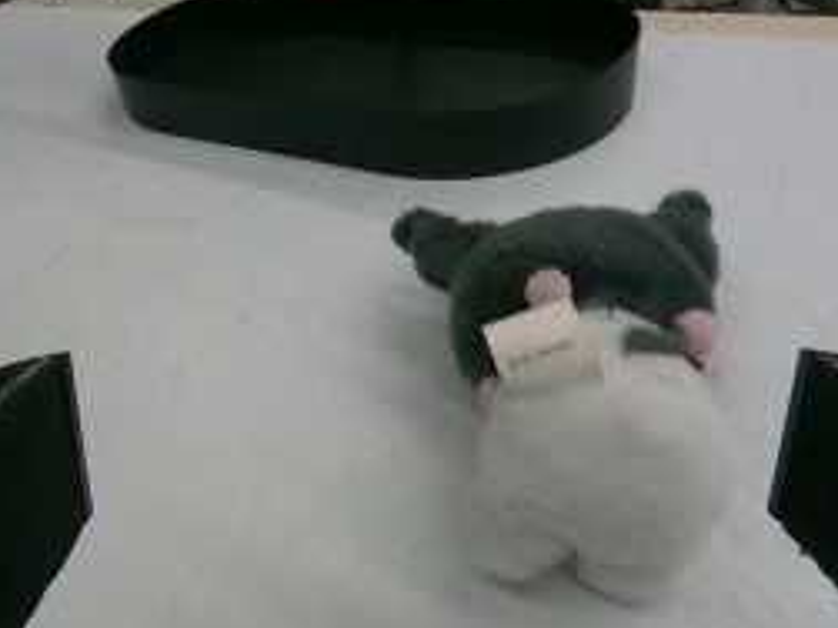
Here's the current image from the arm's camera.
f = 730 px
With the gripper camera view in mind, would the paper tag be wider than 3 cm? Answer: No.
does moving the paper tag to the black oval tray seen at (422, 78) mean bringing it closer to the camera or farther from the camera? Answer: Farther.
The small plush toy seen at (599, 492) is fixed in place. Closer to the camera or farther from it: which way does the black oval tray seen at (422, 78) have to go to reach it? Answer: Closer.
Which horizontal direction must the small plush toy itself travel to be centred in the picture? Answer: Left.
Which way, up or down in the image, would the black oval tray seen at (422, 78) have to slide to end up at the small plush toy? Answer: Down.
